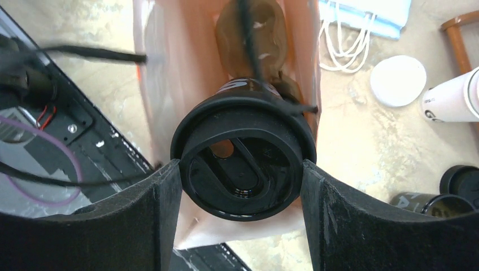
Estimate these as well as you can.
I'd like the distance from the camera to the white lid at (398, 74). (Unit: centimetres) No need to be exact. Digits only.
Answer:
43
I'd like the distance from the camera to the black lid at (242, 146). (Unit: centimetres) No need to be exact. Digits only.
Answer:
13
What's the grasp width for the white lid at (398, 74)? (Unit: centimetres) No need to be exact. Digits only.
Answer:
9
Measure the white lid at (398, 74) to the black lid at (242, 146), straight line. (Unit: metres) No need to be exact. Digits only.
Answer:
0.42
